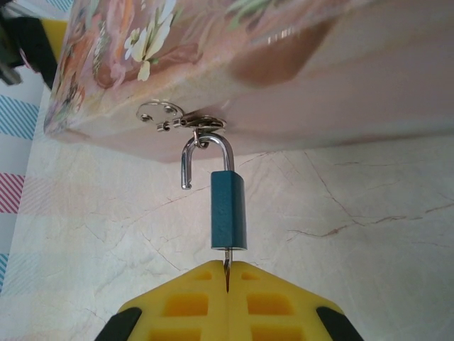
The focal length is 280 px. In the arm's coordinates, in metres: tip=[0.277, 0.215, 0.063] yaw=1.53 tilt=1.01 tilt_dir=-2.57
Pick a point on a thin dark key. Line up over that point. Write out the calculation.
Thin dark key: pixel (226, 264)
Where the gripper would land: (305, 271)
Gap right in the picture ~ 0.005 m (as if seen from straight overhead; perspective puts the point's pixel left of the landing spot)
Gap up in the picture ~ 0.004 m
Picture right, in the arm's axes = (cos(yaw), sin(yaw)) = (cos(1.53), sin(1.53)) = (0.041, 0.999)
Picture up, in the arm's axes = (-sin(yaw), cos(yaw)) = (-0.999, 0.041)
Move = gap right * picture right + gap up * picture up = 0.005 * (0.041, 0.999) + 0.004 * (-0.999, 0.041) = (-0.004, 0.005) m
New position = tip + move = (0.277, 0.215) + (-0.004, 0.005) = (0.273, 0.220) m
Distance to move = sqrt((-0.004)**2 + 0.005**2) = 0.006 m
Lined up before the move (within 0.02 m)? 0.006 < 0.02, so yes
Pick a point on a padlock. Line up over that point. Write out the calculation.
Padlock: pixel (228, 211)
Where the gripper would land: (305, 271)
Gap right in the picture ~ 0.006 m (as if seen from straight overhead; perspective puts the point's pixel left of the landing spot)
Gap up in the picture ~ 0.021 m
Picture right, in the arm's axes = (cos(yaw), sin(yaw)) = (cos(1.53), sin(1.53)) = (0.041, 0.999)
Picture up, in the arm's axes = (-sin(yaw), cos(yaw)) = (-0.999, 0.041)
Move = gap right * picture right + gap up * picture up = 0.006 * (0.041, 0.999) + 0.021 * (-0.999, 0.041) = (-0.021, 0.007) m
New position = tip + move = (0.277, 0.215) + (-0.021, 0.007) = (0.256, 0.222) m
Distance to move = sqrt((-0.021)**2 + 0.007**2) = 0.022 m
Lined up before the move (within 0.02 m)? 0.022 >= 0.02, so no
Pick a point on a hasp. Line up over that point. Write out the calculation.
Hasp: pixel (202, 124)
Where the gripper would land: (305, 271)
Gap right in the picture ~ -0.009 m
Gap up in the picture ~ 0.058 m
Picture right, in the arm's axes = (cos(yaw), sin(yaw)) = (cos(1.53), sin(1.53)) = (0.041, 0.999)
Picture up, in the arm's axes = (-sin(yaw), cos(yaw)) = (-0.999, 0.041)
Move = gap right * picture right + gap up * picture up = -0.009 * (0.041, 0.999) + 0.058 * (-0.999, 0.041) = (-0.058, -0.007) m
New position = tip + move = (0.277, 0.215) + (-0.058, -0.007) = (0.219, 0.208) m
Distance to move = sqrt((-0.058)**2 + (-0.007)**2) = 0.058 m
Lined up before the move (within 0.02 m)? 0.058 >= 0.02, so no
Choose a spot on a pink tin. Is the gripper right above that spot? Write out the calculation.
Pink tin: pixel (284, 64)
Where the gripper would land: (305, 271)
Gap right in the picture ~ 0.039 m (as if seen from straight overhead; perspective puts the point's pixel left of the landing spot)
Gap up in the picture ~ 0.052 m
Picture right, in the arm's axes = (cos(yaw), sin(yaw)) = (cos(1.53), sin(1.53)) = (0.041, 0.999)
Picture up, in the arm's axes = (-sin(yaw), cos(yaw)) = (-0.999, 0.041)
Move = gap right * picture right + gap up * picture up = 0.039 * (0.041, 0.999) + 0.052 * (-0.999, 0.041) = (-0.050, 0.041) m
New position = tip + move = (0.277, 0.215) + (-0.050, 0.041) = (0.227, 0.256) m
Distance to move = sqrt((-0.050)**2 + 0.041**2) = 0.065 m
Lined up (within 0.02 m)? 0.065 >= 0.02, so no
